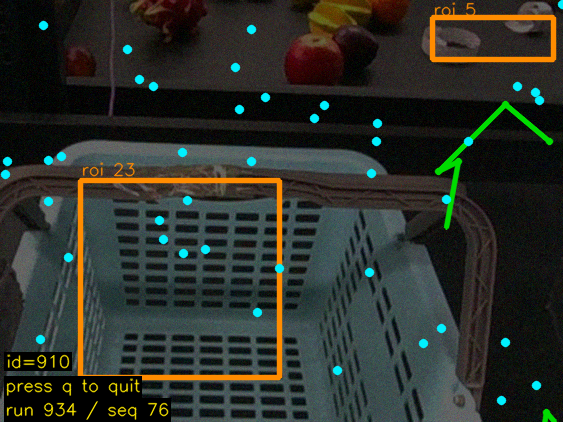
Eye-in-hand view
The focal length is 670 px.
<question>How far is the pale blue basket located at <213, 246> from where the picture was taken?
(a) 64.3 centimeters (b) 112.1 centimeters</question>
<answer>a</answer>
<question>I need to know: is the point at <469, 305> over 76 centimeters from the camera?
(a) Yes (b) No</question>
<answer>b</answer>
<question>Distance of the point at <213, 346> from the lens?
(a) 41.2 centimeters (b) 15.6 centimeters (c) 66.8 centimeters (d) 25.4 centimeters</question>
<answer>c</answer>
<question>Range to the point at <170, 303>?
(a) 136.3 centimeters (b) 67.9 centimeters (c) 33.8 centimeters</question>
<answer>b</answer>
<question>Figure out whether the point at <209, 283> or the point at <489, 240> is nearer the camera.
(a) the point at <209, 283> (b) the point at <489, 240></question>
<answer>b</answer>
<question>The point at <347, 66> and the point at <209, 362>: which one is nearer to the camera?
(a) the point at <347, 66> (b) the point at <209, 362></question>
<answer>b</answer>
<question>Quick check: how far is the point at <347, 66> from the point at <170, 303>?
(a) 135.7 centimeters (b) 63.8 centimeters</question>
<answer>b</answer>
